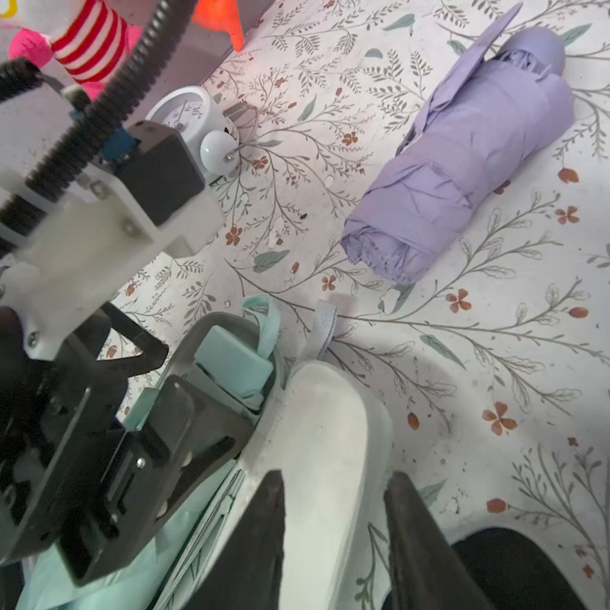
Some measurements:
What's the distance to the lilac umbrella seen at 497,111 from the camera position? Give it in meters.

I'd say 0.189 m.

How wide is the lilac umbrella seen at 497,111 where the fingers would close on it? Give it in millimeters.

The lilac umbrella seen at 497,111: about 64 mm.

